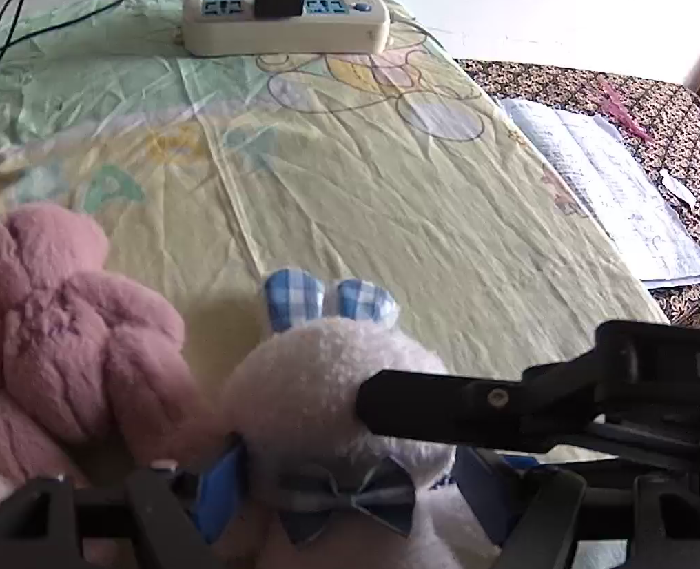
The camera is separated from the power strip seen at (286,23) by 35.0 centimetres.
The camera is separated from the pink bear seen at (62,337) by 15.7 centimetres.
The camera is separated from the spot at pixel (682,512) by 7.3 centimetres.
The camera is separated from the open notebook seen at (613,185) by 54.1 centimetres.
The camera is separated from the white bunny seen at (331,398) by 12.8 centimetres.
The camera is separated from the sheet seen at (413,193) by 29.5 centimetres.
